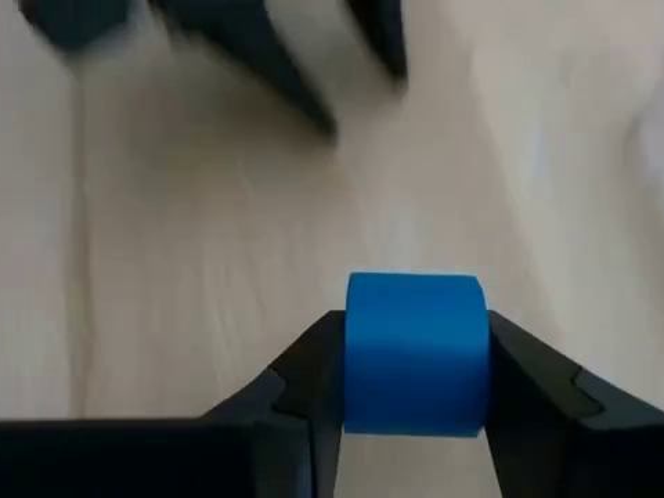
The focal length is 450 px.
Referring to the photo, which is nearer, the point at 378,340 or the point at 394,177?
the point at 378,340

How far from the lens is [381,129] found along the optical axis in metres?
0.221

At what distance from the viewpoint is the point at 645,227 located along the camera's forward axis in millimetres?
201

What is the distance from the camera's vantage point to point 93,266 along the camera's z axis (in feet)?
0.661

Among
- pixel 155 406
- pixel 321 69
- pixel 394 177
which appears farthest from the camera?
pixel 321 69

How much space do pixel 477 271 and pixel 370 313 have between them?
12.2 centimetres

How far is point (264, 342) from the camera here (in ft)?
0.622

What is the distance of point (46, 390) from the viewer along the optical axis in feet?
0.609

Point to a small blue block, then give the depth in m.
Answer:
(417, 352), 0.086 m

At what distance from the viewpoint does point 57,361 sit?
0.189 meters

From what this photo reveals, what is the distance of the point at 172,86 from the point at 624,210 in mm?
230

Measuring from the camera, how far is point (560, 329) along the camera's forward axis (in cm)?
18.7

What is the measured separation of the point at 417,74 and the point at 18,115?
19.5 centimetres

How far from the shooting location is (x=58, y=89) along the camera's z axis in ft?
0.759

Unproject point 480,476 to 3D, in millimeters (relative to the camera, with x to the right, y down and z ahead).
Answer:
(59, 90, 171)

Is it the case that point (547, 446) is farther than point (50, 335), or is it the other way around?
point (50, 335)

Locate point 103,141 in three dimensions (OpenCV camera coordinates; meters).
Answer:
(-0.107, -0.051, 0.221)

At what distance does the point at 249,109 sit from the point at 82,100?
0.267 feet
